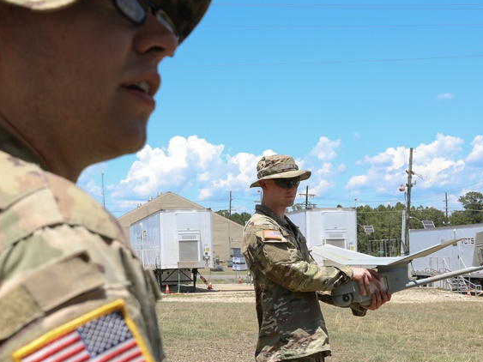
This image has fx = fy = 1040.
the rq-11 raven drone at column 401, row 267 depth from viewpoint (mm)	4653
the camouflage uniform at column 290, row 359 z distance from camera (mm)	4553
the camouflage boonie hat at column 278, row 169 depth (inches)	190
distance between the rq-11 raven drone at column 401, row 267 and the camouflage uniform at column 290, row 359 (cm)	66
